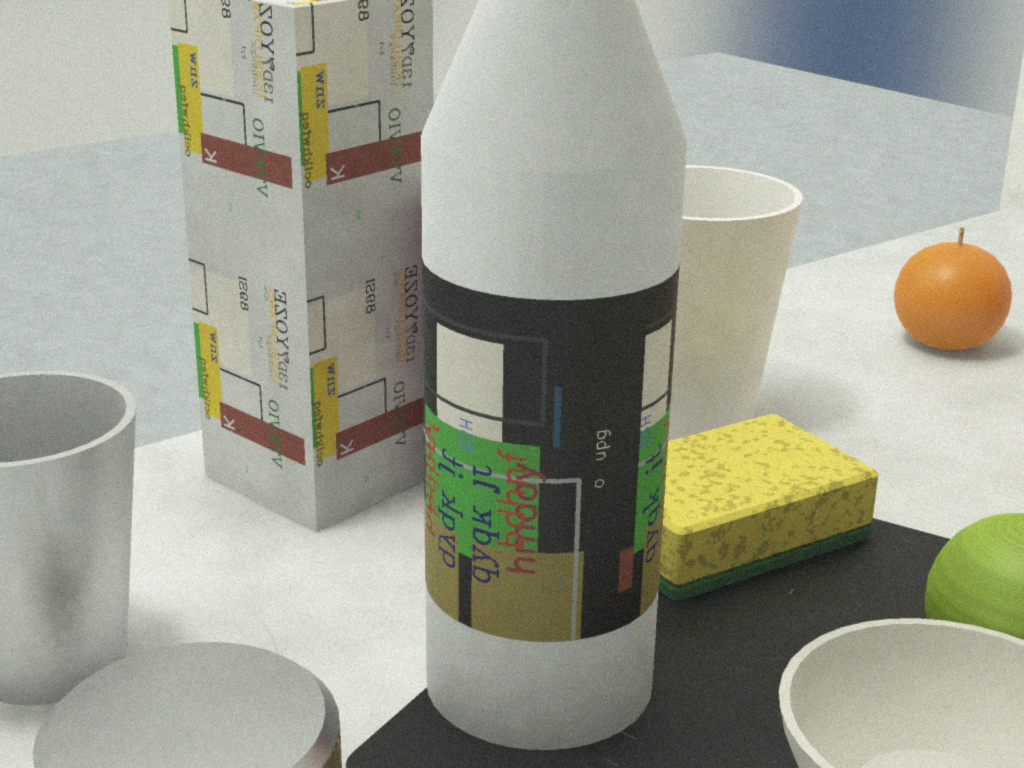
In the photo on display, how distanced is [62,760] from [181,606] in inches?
5.42

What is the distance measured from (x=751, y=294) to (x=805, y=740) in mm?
264

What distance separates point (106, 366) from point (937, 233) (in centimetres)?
245.9

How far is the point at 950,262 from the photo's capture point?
743mm

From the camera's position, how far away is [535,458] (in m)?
0.414

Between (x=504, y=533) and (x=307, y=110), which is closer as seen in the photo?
(x=504, y=533)

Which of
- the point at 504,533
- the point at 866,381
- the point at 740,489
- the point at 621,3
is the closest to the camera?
the point at 621,3

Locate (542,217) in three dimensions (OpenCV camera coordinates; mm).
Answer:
(8, -44, 385)

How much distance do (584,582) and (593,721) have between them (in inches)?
2.04

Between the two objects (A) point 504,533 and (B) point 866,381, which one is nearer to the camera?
(A) point 504,533

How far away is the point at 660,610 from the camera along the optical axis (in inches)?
20.84

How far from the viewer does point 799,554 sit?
560 mm

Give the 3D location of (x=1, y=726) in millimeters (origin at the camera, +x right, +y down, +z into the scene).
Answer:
(-163, 109, 461)

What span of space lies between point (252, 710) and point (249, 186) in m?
0.212

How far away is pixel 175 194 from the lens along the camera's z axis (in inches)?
171.20

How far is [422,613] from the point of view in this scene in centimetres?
52.6

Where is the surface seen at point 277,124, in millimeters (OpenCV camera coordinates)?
(-84, -93, 521)

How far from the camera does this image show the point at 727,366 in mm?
640

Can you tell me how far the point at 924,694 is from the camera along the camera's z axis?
0.457 m

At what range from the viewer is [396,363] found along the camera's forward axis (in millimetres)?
586

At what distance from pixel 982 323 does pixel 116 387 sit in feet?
1.496

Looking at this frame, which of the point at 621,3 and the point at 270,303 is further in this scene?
the point at 270,303

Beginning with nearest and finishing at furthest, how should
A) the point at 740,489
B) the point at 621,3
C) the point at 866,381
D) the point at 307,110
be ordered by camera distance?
the point at 621,3 < the point at 307,110 < the point at 740,489 < the point at 866,381
